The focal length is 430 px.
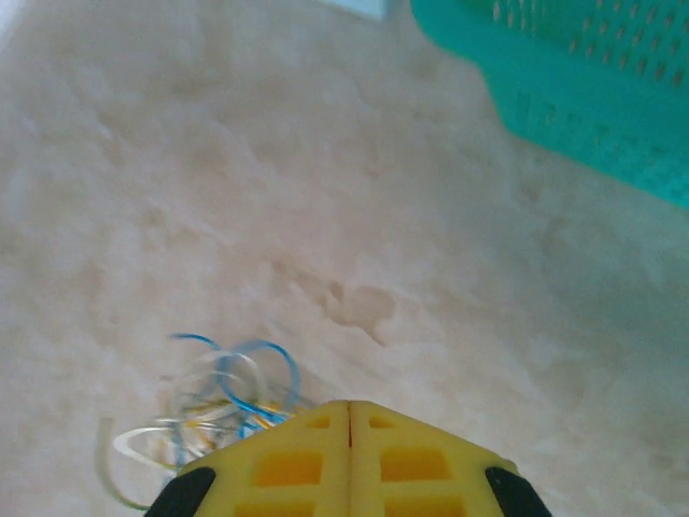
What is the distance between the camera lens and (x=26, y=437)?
257 mm

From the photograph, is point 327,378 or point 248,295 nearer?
point 327,378

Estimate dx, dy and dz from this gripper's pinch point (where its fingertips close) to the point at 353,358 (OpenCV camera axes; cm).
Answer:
(0.4, 1.5, 13.1)

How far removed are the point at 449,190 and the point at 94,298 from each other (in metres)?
0.229

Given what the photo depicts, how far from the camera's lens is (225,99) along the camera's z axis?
280 mm

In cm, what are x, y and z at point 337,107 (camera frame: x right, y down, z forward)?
(-0.4, -9.6, 25.9)

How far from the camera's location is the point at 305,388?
227 mm

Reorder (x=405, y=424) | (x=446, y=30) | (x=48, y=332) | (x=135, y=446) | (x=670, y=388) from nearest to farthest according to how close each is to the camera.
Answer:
(x=405, y=424) < (x=446, y=30) < (x=670, y=388) < (x=135, y=446) < (x=48, y=332)

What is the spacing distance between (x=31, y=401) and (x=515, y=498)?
0.305 metres

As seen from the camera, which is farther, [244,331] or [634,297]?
[244,331]

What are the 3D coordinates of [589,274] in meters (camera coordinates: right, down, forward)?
(0.121, 0.005, 0.208)

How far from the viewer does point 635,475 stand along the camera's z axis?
186 mm

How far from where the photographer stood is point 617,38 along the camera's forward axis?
0.225 meters

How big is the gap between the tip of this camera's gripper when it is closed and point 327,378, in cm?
13.5

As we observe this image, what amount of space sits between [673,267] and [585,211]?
47mm

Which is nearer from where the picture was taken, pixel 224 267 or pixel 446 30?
pixel 446 30

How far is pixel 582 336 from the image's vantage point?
0.202 m

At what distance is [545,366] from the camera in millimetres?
203

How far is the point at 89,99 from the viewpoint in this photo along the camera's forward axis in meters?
0.307

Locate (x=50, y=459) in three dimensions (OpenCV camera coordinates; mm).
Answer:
(-176, 117, 250)

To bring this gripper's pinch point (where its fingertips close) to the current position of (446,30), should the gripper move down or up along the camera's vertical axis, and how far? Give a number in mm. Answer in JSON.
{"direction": "up", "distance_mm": 111}

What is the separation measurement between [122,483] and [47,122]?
0.849ft

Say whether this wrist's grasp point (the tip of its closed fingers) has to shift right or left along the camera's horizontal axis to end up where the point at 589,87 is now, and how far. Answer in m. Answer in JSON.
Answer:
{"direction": "right", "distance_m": 0.071}

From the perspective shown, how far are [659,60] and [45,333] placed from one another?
391 mm

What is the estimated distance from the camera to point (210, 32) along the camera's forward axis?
11.62 inches

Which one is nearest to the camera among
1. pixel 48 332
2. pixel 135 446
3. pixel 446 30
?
pixel 446 30

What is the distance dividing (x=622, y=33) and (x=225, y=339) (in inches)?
10.85
